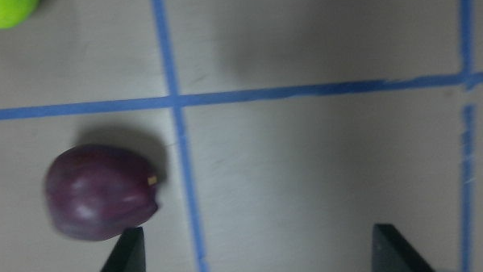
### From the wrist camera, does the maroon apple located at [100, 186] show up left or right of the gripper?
Left.

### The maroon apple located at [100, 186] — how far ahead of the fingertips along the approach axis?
Approximately 11.5 cm.

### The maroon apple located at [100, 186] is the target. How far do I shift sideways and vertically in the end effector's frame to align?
Left 10.8 cm and down 2.0 cm.

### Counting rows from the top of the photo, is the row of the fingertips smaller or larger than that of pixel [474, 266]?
Smaller.

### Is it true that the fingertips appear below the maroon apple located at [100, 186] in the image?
Yes.

